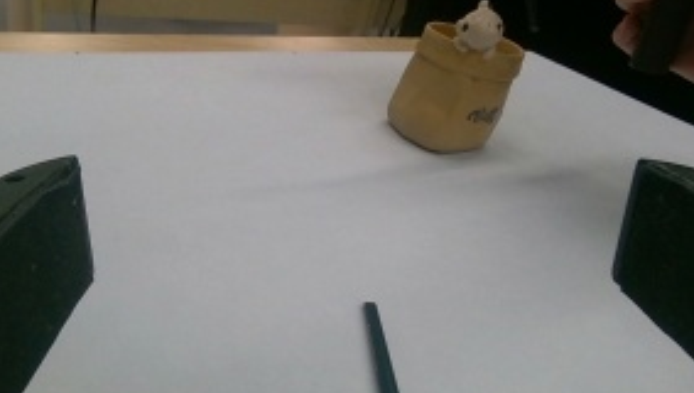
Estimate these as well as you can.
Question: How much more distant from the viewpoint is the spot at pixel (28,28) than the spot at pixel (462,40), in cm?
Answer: Something like 110.0 cm.

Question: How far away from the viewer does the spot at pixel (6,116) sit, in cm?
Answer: That's 28.3 cm.

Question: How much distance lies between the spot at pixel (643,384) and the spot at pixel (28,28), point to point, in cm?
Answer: About 170.1 cm apart.

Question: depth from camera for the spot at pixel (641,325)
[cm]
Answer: Close to 28.1 cm.

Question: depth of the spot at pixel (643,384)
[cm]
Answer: That's 24.7 cm.

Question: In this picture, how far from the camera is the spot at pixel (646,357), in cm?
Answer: Around 26.3 cm.

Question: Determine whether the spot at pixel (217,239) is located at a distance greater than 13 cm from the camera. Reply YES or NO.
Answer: YES

